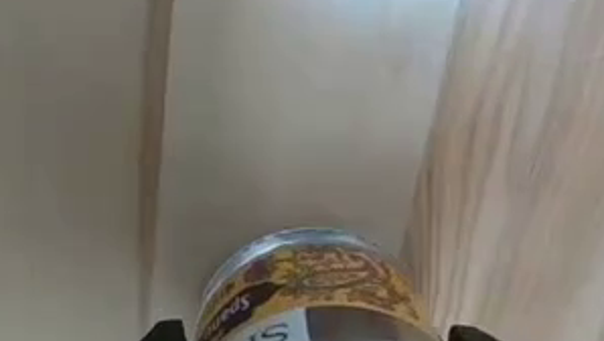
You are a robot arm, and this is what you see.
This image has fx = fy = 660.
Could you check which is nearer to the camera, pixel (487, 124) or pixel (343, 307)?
pixel (343, 307)
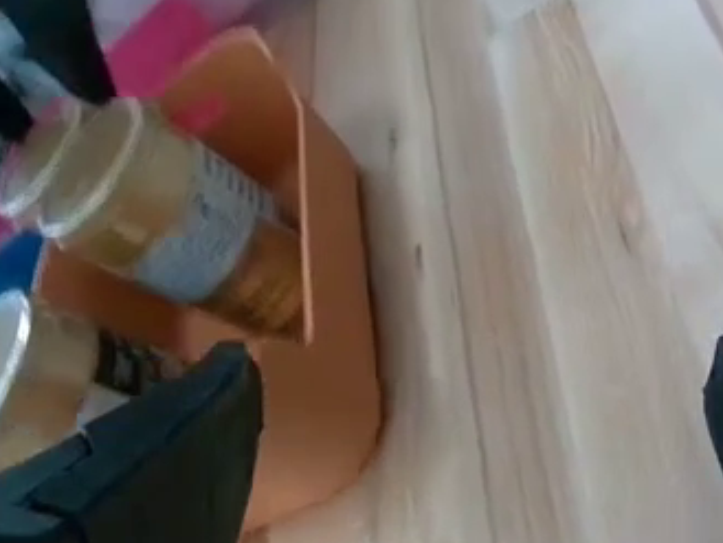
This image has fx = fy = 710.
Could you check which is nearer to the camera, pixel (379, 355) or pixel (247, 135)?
pixel (379, 355)
